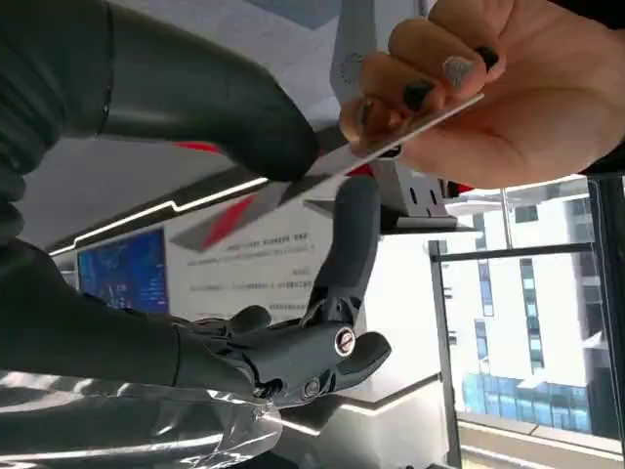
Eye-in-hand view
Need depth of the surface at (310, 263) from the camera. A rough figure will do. Approximately 363 cm
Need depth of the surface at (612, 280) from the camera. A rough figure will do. Approximately 277 cm
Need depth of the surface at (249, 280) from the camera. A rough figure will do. Approximately 424 cm
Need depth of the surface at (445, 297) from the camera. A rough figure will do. Approximately 400 cm
